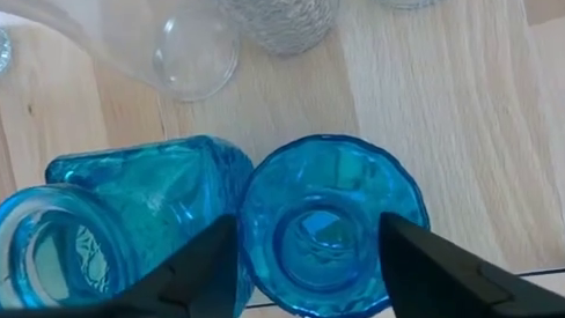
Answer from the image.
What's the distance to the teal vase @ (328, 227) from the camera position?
110 millimeters.
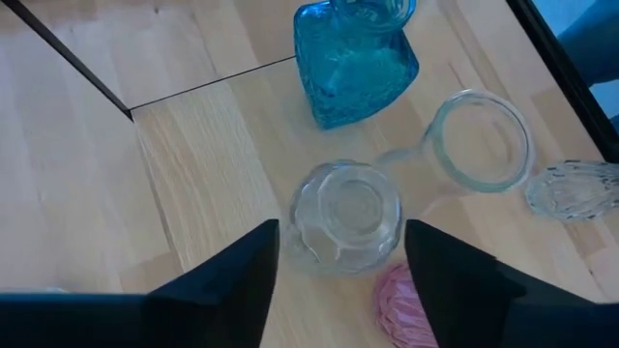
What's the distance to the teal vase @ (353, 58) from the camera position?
186 millimeters.
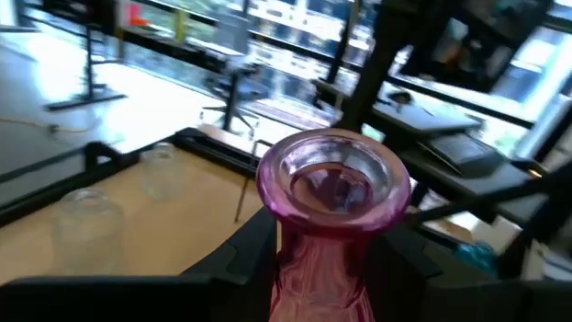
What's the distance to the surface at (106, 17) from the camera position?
1981 millimeters.
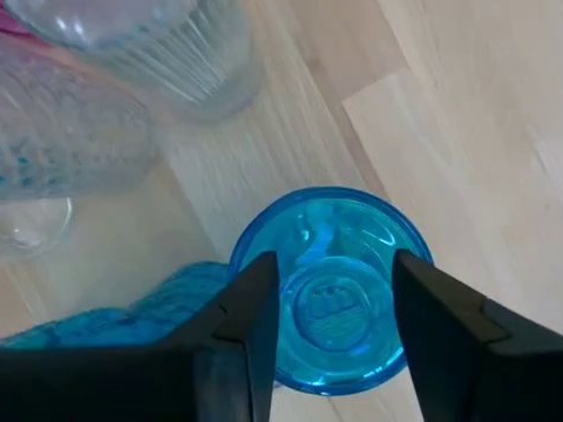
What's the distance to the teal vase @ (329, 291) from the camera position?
123 millimeters.
